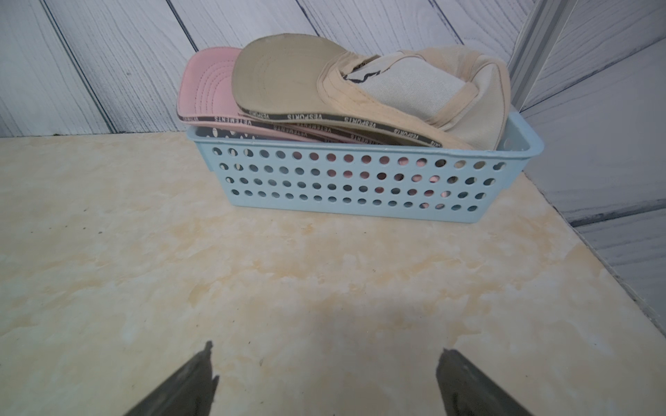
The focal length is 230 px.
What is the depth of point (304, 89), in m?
0.21
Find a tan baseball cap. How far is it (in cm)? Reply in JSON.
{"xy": [290, 85], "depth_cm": 20.8}
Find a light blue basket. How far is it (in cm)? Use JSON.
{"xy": [435, 184], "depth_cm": 20.3}
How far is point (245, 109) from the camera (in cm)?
19.0
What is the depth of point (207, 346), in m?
0.17
